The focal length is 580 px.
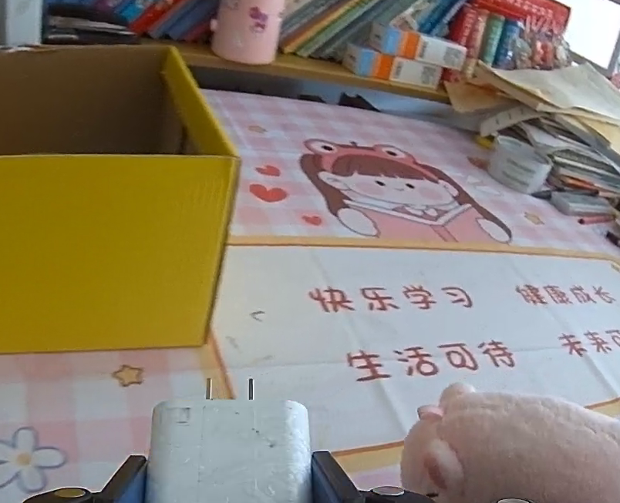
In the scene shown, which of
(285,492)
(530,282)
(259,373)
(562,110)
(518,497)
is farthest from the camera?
(562,110)

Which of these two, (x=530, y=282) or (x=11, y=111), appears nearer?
(x=11, y=111)

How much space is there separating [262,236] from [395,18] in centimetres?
55.7

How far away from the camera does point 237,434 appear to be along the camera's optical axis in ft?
0.435

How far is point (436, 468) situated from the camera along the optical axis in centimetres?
19.6

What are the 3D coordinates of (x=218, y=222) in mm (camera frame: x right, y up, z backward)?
(-43, 14, -274)

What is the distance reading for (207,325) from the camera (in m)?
0.310

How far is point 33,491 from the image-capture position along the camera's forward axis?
0.697ft

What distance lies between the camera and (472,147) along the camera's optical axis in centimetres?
79.4

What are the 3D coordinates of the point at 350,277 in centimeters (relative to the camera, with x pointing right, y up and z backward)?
(3.0, -1.9, -42.0)

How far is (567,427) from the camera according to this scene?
0.190 m

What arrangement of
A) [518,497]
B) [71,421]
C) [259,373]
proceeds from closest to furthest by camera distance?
[518,497]
[71,421]
[259,373]

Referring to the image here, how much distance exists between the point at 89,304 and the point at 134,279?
27mm

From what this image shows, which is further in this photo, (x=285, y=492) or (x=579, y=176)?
(x=579, y=176)

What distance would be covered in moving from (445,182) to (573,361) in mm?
284

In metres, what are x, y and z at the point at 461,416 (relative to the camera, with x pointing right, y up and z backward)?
(0.058, -0.060, -0.204)

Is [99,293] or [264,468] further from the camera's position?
[99,293]

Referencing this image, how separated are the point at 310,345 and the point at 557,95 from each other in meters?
0.615

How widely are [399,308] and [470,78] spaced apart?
1.964 feet

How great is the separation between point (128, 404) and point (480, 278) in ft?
1.042

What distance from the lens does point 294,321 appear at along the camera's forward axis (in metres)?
0.361

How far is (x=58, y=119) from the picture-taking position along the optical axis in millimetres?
410

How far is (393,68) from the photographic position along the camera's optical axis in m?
0.825
